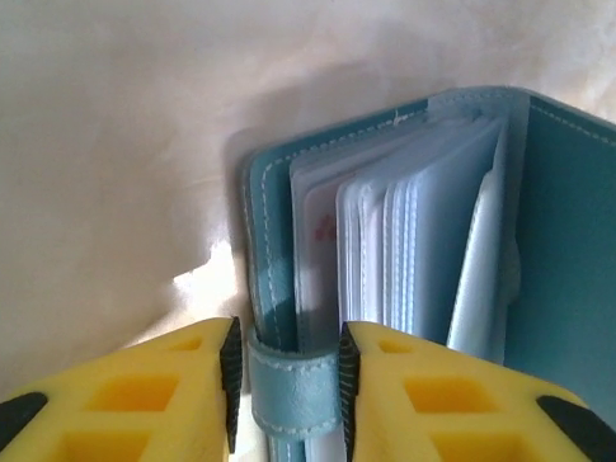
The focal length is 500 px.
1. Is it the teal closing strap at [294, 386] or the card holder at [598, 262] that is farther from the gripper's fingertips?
the card holder
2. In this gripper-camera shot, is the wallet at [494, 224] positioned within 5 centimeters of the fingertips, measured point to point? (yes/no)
no
